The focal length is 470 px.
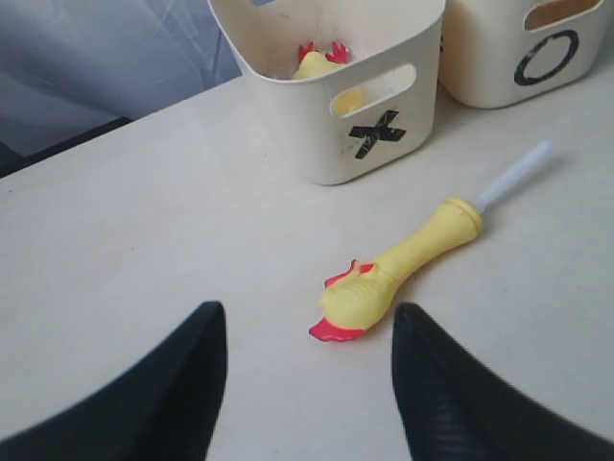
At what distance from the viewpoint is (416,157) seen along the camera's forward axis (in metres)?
0.486

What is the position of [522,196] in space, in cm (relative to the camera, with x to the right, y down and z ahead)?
(19.6, -1.1, 43.1)

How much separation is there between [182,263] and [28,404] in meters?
0.171

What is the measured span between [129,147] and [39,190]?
0.116 m

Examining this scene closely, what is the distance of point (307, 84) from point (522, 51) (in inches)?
8.64

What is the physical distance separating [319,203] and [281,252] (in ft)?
0.215

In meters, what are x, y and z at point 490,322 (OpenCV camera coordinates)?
(0.142, 0.087, 0.366)

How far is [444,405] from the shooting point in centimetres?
8.1

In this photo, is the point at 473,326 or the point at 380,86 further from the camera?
the point at 380,86

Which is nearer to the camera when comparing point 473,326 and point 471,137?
point 473,326

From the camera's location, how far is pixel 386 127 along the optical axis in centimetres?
43.8

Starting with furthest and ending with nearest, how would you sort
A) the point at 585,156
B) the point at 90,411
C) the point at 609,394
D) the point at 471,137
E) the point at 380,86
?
1. the point at 380,86
2. the point at 471,137
3. the point at 585,156
4. the point at 609,394
5. the point at 90,411

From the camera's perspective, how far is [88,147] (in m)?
0.613

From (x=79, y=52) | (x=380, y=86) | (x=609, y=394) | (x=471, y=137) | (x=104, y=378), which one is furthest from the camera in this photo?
(x=79, y=52)

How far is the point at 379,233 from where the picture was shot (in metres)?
0.437

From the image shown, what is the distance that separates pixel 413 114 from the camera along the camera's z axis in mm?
443

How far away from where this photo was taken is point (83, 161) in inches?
23.46

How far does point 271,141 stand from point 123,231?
0.623 feet

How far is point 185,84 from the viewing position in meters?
0.806

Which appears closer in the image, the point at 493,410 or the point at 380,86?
the point at 493,410

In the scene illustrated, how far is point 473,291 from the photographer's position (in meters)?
0.384

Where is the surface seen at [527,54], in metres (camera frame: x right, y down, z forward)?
(0.207, -0.144, 0.447)

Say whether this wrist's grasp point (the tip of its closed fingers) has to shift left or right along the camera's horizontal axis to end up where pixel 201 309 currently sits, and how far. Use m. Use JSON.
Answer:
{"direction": "left", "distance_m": 0.026}

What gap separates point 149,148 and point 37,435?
0.555 meters

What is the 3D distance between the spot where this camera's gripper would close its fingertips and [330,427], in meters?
0.258

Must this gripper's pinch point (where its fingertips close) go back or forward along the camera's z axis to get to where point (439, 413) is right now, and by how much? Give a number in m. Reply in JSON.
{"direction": "back", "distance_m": 0.036}

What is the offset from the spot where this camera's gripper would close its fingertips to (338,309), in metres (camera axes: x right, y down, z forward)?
(0.023, 0.047, 0.246)
